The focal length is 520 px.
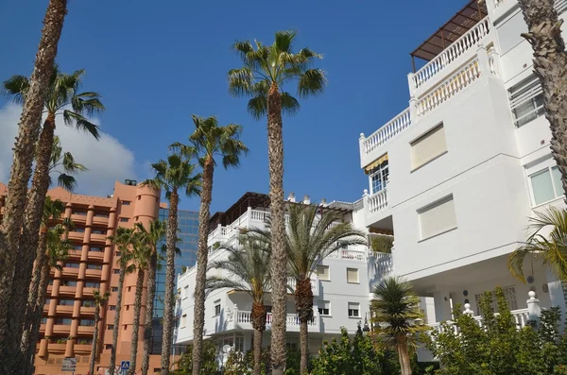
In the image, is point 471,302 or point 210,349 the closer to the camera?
point 471,302

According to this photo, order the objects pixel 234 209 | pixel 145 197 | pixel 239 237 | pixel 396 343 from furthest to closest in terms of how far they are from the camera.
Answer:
pixel 145 197 > pixel 234 209 > pixel 239 237 > pixel 396 343

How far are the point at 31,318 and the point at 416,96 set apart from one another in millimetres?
21509

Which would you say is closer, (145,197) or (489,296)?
(489,296)

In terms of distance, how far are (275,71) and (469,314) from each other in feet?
36.9

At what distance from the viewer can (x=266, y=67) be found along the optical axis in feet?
66.6

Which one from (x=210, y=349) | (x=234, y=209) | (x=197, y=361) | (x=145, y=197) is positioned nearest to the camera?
(x=197, y=361)

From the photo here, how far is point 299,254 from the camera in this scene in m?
23.5

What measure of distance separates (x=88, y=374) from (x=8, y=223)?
5128 centimetres

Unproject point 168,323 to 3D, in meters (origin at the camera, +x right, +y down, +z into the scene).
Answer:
(-6.51, 7.72, 29.33)

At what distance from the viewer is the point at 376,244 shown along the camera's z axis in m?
32.0

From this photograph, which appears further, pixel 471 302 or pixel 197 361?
pixel 197 361

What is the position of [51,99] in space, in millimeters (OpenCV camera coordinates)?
(-8864, -3358, 19750)

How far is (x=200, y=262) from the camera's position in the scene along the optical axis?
26609 mm

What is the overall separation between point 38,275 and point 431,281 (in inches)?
806

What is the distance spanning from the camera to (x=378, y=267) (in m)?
26.8

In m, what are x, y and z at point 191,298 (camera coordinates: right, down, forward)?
(-8.14, 9.77, 45.69)

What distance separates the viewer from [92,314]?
6725 cm

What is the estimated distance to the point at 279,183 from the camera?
18.3 meters

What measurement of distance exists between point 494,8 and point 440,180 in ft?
23.8

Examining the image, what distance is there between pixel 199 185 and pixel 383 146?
1430 centimetres

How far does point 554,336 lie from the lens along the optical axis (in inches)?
542

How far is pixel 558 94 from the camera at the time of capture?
8367 mm
